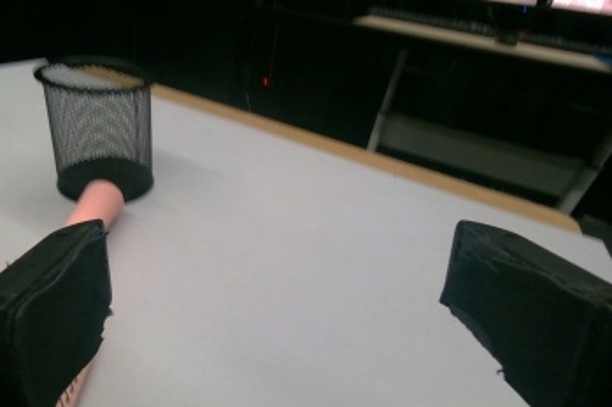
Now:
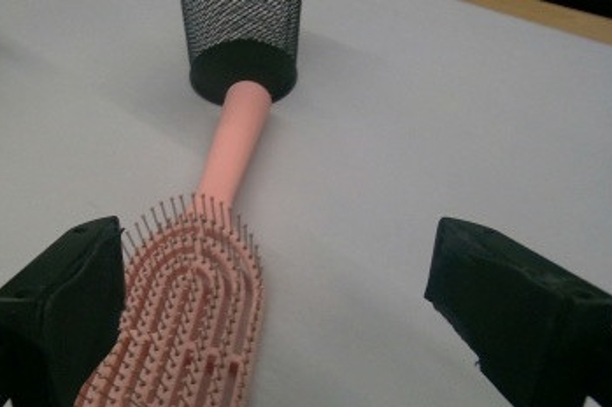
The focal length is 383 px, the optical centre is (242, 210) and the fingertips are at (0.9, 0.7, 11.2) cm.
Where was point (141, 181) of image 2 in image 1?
out of view
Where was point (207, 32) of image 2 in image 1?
[71, 144]
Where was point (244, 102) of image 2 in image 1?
[97, 197]
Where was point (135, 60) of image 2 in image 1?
[7, 169]
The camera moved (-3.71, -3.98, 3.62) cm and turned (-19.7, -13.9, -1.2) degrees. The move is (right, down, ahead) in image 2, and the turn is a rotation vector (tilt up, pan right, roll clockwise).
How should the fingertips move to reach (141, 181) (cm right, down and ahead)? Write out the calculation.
Same point in image 1: out of view, so can't triangulate
Depth ~ 23.7 cm
Right of the camera = (x - centre x) * depth / focal length = (141 - 242) * 23.7 / 383 = -6.2 cm
Down from the camera = (y - centre y) * depth / focal length = (181 - 210) * 23.7 / 383 = -1.8 cm
From the fingertips = (right, down, depth) - fingertips = (-6.2, -1.8, 23.7) - (0.9, 0.7, 11.2) = (-7.1, -2.5, 12.5) cm
Between the fingers? no
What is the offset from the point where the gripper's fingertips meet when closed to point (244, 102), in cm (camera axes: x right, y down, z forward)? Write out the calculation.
Same point in image 1: (97, 197)
Lens distortion: small
Corrected for the turn = (97, 197) rotated by (19.7, 13.9, 1.2) degrees = (192, 60)
Disparity in x = 192 - 244 = -52 px
Pixels from centre = 192 - 242 = -50 px
Depth = (focal length * move right - pixels from centre * move ahead) / disparity = (383 * (-3.71) - (-50) * 3.62) / (-52) = (-1420.93 - (-181)) / (-52) = -1239.93 / (-52) = 23.8 cm
Right of the camera = (x - centre x) * depth / focal length = (244 - 242) * 23.8 / 383 = 0.1 cm
Down from the camera = (y - centre y) * depth / focal length = (102 - 210) * 23.8 / 383 = -6.7 cm
From the fingertips = (right, down, depth) - fingertips = (0.1, -6.7, 23.8) - (0.9, 0.7, 11.2) = (-0.8, -7.4, 12.6) cm
Between the fingers? no
